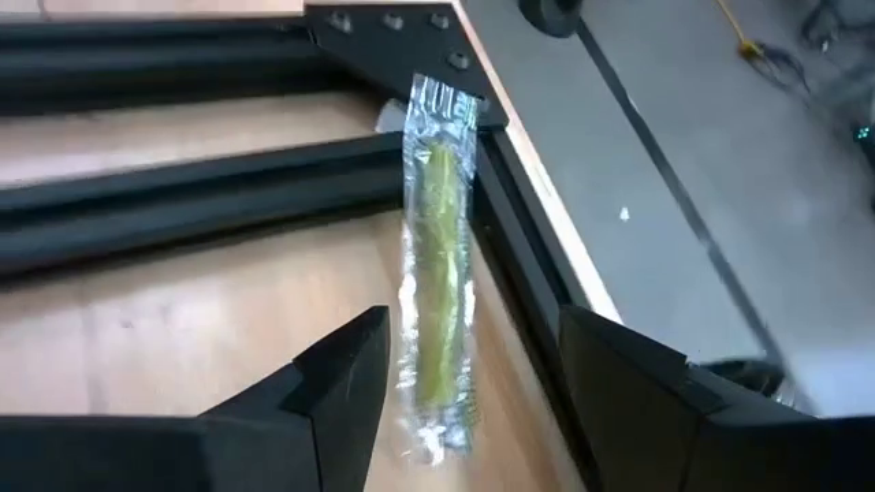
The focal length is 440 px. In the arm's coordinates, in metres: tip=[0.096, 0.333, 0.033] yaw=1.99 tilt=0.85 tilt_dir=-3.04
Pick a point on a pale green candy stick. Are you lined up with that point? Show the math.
Pale green candy stick: pixel (438, 260)
Going straight down, the gripper lands at: (443, 350)
Offset right in the image: about -0.005 m
Offset up in the image: about 0.026 m
Image right, in the arm's axes = (cos(yaw), sin(yaw)) = (cos(1.99), sin(1.99)) = (-0.407, 0.913)
Image up, in the arm's axes = (-sin(yaw), cos(yaw)) = (-0.913, -0.407)
Move = offset right * image right + offset up * image up = -0.005 * (-0.407, 0.913) + 0.026 * (-0.913, -0.407) = (-0.022, -0.015) m
Target = tip + move = (0.096, 0.333) + (-0.022, -0.015) = (0.074, 0.318) m
Length of the move = sqrt((-0.022)^2 + (-0.015)^2) = 0.027 m
Lined up (within 0.02 m)? 0.027 >= 0.02, so no
